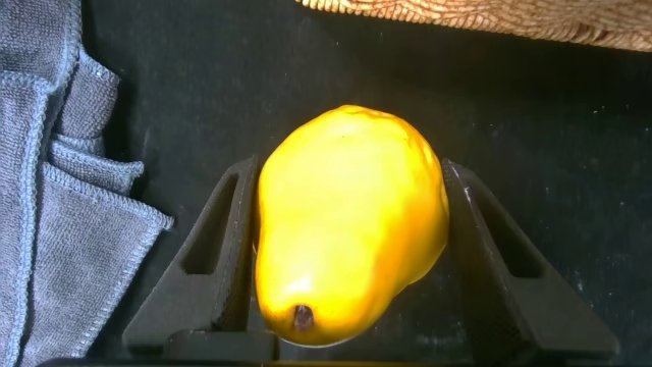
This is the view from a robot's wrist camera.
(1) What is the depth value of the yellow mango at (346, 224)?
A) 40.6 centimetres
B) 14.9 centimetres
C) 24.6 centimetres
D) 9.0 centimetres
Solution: D) 9.0 centimetres
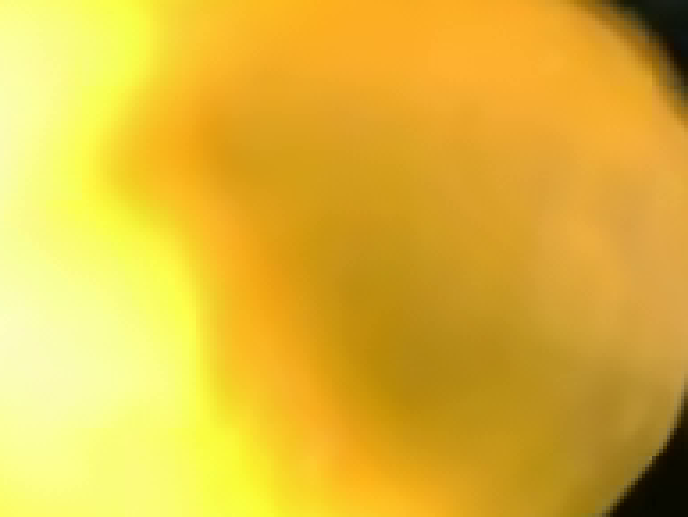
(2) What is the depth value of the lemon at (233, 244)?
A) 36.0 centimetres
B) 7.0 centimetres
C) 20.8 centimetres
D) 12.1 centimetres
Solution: B) 7.0 centimetres
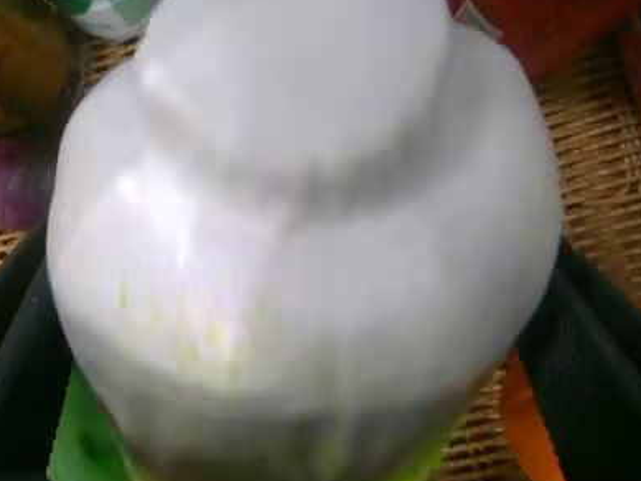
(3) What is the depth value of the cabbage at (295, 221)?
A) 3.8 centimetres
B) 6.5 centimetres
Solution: B) 6.5 centimetres
